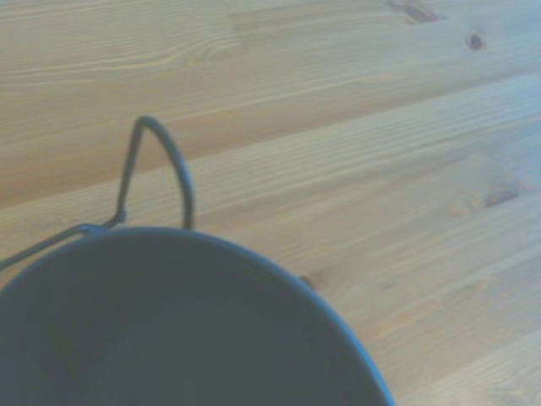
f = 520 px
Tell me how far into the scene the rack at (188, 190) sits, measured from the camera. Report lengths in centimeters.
35.3cm
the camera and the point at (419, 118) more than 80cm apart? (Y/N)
N
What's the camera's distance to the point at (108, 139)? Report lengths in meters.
0.360m
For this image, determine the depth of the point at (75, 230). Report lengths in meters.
0.325m
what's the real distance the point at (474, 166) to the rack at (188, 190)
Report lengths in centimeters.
22.4cm
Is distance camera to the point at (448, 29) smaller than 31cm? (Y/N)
N
